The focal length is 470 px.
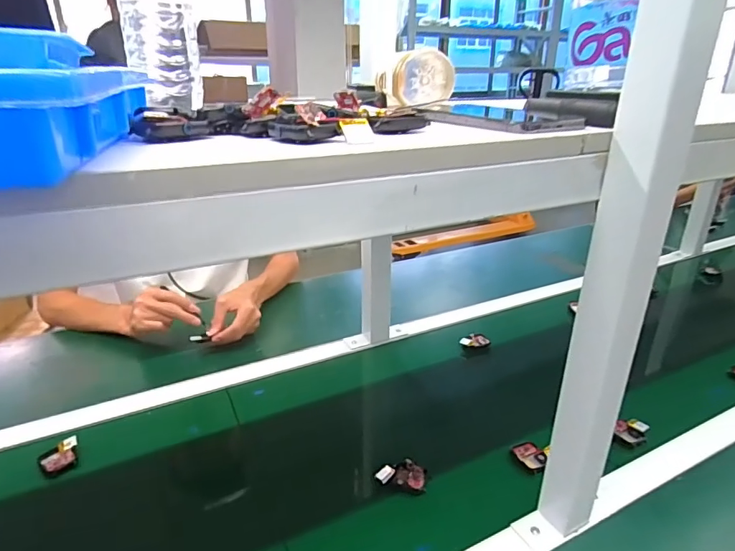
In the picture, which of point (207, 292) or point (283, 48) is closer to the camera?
point (207, 292)

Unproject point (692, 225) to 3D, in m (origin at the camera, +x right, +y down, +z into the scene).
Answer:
(0.788, -0.121, 1.140)

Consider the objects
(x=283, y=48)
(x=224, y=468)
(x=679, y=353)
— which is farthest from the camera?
(x=283, y=48)

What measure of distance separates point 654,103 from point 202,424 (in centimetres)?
64.3

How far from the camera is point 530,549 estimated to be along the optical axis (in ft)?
1.58

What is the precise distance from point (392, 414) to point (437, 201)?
636 millimetres

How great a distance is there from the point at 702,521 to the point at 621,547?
0.12m

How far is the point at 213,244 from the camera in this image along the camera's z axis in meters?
0.26

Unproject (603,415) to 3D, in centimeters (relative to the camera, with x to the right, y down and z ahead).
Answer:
(21.9, 13.0, 43.7)

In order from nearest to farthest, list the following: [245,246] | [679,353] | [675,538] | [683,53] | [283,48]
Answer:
[245,246] → [683,53] → [675,538] → [679,353] → [283,48]

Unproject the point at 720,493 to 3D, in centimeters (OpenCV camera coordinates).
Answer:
(41.0, 25.4, 54.7)

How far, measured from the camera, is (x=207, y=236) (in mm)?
259

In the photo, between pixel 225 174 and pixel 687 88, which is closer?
pixel 225 174

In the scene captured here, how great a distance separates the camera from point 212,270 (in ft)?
3.48

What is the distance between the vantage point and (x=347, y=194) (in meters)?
0.28

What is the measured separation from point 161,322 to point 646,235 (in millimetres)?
718

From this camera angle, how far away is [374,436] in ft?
3.01

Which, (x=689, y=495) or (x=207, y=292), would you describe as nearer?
(x=689, y=495)

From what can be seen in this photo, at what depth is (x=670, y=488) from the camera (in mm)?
548

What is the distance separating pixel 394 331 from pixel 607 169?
55.9 centimetres

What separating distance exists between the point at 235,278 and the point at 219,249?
861 millimetres

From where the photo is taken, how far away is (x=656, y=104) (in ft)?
1.10

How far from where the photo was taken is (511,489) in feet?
1.80
